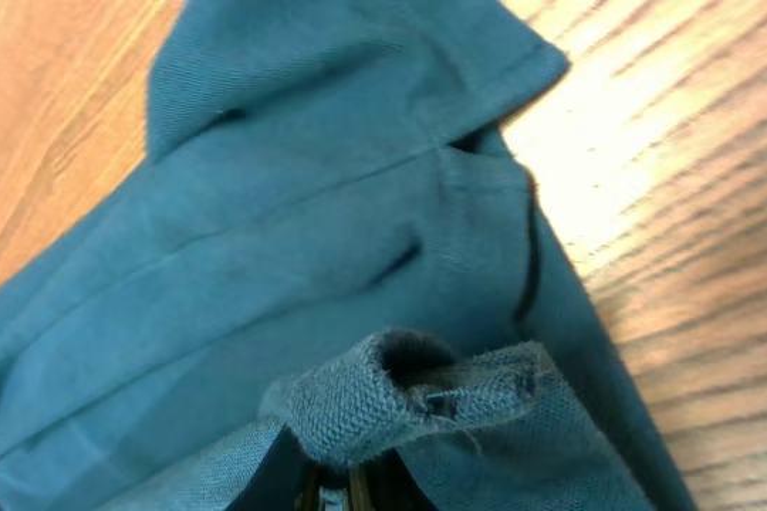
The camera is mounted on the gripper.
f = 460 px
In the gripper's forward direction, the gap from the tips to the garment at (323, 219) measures 76 mm.
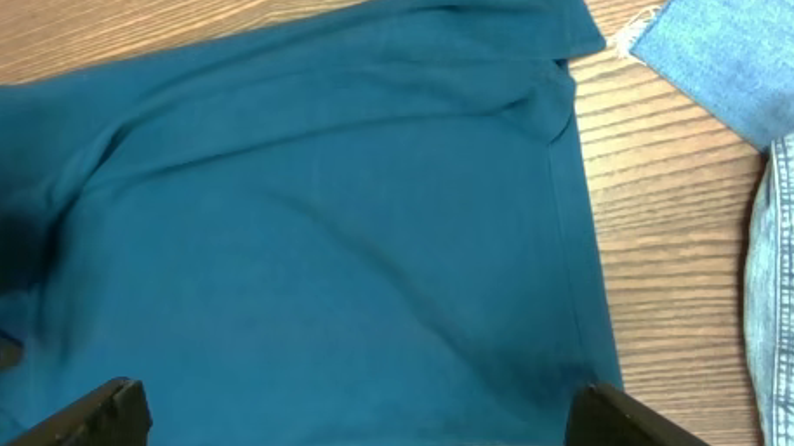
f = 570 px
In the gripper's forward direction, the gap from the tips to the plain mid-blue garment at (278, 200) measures 327 mm.
